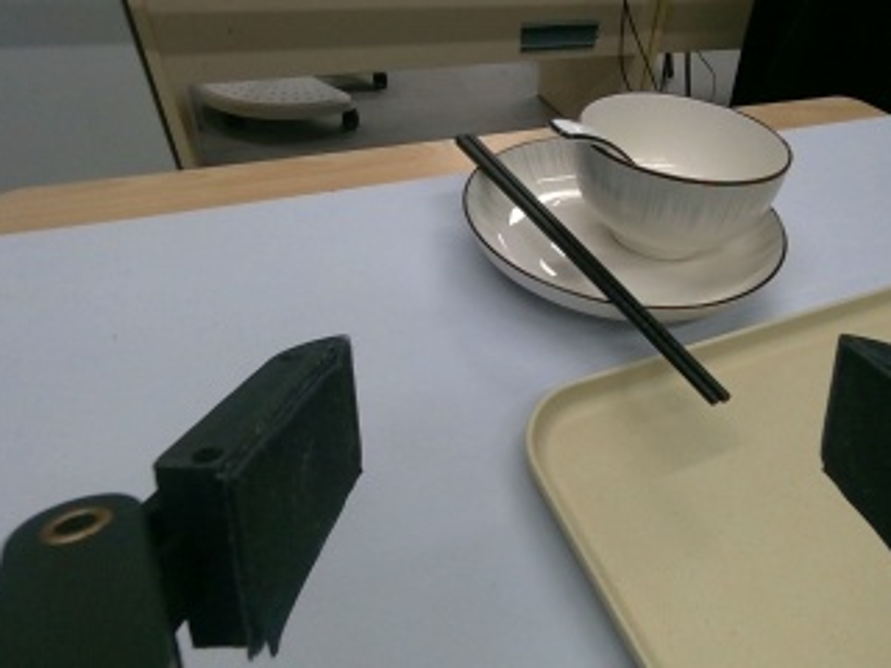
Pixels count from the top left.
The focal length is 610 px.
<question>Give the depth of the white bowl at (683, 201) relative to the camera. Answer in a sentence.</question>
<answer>The white bowl at (683, 201) is at a depth of 288mm.</answer>
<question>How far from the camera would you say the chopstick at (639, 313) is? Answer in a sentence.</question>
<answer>The chopstick at (639, 313) lies at roughly 261mm from the camera.</answer>
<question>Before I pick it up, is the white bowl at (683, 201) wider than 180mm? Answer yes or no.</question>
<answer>no</answer>
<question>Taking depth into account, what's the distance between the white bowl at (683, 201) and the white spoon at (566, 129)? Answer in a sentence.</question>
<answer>The 3D distance between the white bowl at (683, 201) and the white spoon at (566, 129) comes to 66mm.</answer>
